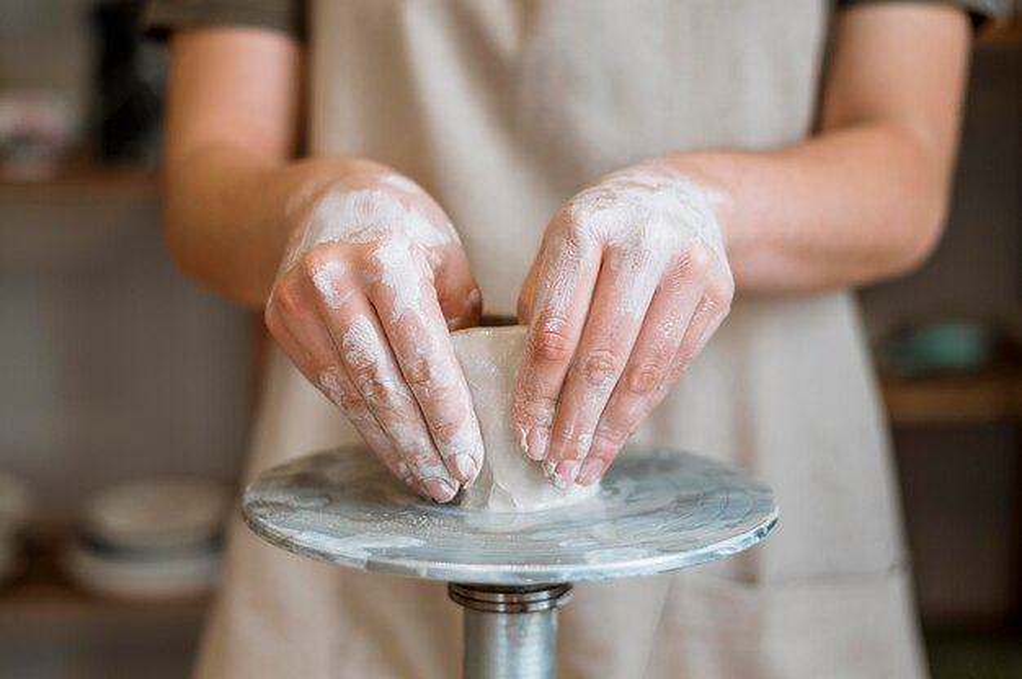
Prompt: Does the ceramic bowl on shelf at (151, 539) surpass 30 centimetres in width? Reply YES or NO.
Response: NO

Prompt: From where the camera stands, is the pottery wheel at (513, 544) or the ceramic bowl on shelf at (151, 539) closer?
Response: The nearer one is the pottery wheel.

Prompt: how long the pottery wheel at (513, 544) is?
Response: Approximately 23.7 centimetres.

